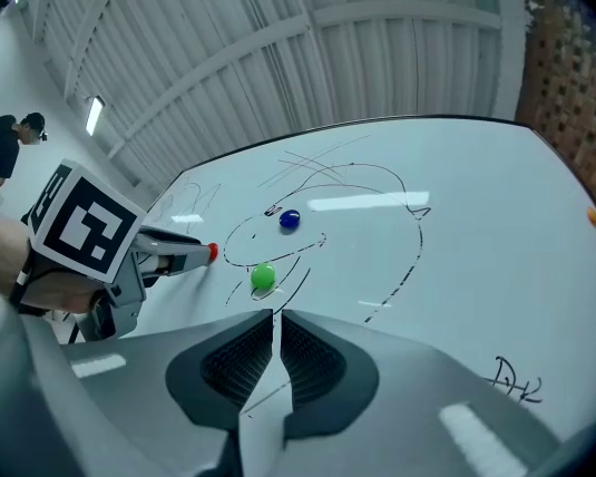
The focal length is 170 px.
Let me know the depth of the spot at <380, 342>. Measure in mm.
70
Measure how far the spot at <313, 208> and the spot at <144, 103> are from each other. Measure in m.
2.671
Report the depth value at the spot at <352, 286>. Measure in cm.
15.1
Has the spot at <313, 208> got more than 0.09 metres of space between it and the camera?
Yes
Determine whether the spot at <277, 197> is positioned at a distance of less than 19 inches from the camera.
Yes
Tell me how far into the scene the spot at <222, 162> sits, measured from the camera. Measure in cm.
47.3
